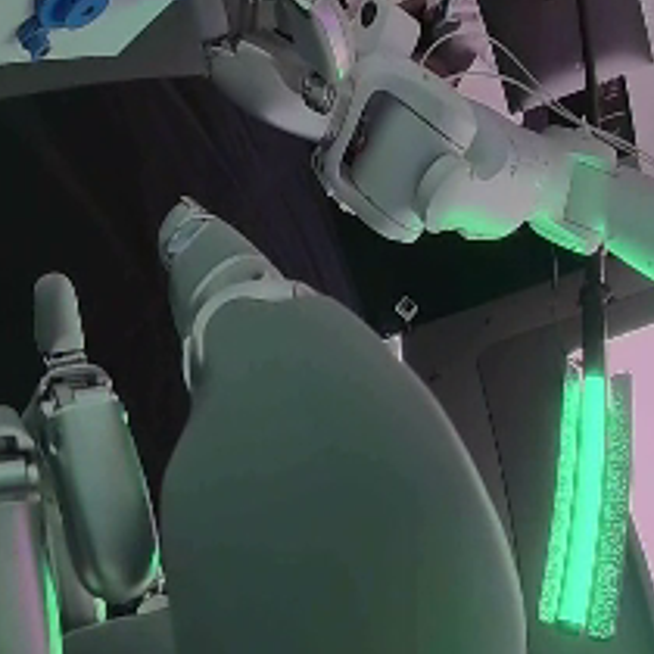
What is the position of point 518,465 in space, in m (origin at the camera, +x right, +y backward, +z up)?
(0.901, -1.865, -0.474)

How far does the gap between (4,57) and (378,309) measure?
2.826m

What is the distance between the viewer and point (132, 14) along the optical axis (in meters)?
0.319

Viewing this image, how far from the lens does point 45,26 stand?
0.212 m

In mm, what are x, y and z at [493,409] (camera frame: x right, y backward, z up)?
(863, -2130, -315)

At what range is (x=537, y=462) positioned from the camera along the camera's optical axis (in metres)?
1.834

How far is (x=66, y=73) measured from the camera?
1.107ft

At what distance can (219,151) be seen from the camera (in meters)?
1.594

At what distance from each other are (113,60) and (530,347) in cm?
236.9

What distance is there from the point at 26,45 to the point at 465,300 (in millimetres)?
2843

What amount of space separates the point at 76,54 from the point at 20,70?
0.059 m

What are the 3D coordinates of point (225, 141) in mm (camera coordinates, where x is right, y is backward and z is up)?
(-384, -1639, 614)

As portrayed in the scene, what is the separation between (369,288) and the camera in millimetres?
2983

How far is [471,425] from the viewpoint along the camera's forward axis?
2.133 m

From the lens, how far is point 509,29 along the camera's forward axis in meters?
1.280

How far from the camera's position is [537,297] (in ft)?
8.334
